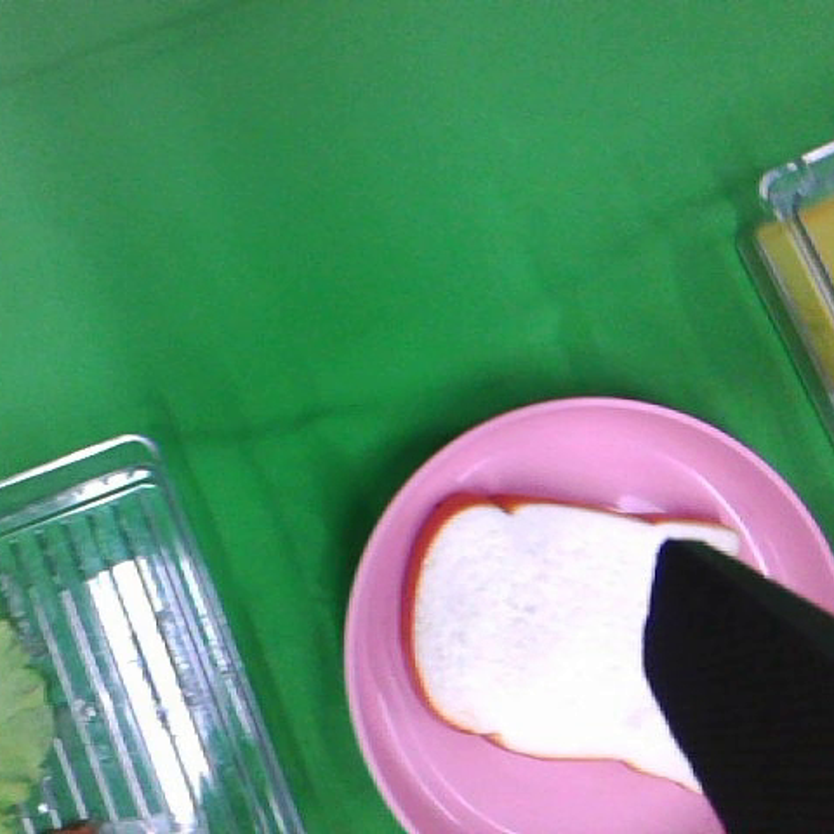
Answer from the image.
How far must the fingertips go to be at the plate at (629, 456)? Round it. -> 28 centimeters
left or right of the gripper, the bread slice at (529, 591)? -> right
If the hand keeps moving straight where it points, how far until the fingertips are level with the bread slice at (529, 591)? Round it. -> 19 centimeters
